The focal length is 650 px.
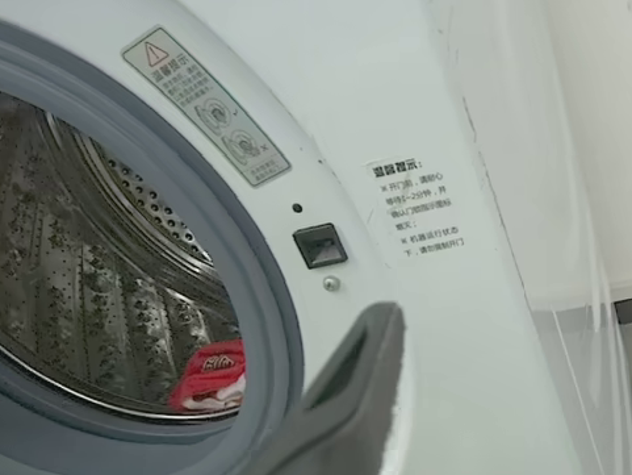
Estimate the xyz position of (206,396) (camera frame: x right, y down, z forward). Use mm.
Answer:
(-87, 133, 581)

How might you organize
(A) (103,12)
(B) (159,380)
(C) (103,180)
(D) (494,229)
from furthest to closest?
(C) (103,180)
(B) (159,380)
(A) (103,12)
(D) (494,229)

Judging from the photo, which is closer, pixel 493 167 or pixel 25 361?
pixel 493 167

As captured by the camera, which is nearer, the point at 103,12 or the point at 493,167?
the point at 493,167

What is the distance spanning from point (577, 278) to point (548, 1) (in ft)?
1.362

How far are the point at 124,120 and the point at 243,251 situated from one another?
0.081 metres

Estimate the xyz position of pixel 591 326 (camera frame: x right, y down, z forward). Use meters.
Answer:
(0.232, 0.076, 0.519)

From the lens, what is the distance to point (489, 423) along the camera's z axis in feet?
1.107

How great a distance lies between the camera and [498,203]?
28.3 centimetres

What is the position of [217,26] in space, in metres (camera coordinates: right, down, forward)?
(-0.037, -0.083, 0.287)

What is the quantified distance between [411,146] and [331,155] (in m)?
0.036

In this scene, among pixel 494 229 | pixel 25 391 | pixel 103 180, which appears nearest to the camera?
pixel 494 229

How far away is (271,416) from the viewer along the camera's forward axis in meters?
0.410

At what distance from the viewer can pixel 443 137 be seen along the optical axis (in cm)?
27.3

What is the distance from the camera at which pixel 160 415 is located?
581 millimetres

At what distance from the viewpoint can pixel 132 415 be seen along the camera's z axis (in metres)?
0.591

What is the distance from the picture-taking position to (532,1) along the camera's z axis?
58.9 centimetres

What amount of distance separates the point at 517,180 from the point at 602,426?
0.765 feet

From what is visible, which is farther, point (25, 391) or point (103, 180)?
point (103, 180)

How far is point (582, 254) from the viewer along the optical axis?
1.928 feet

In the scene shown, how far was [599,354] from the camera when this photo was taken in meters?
0.534

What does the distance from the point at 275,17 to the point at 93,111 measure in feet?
0.380

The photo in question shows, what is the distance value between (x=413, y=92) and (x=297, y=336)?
166mm
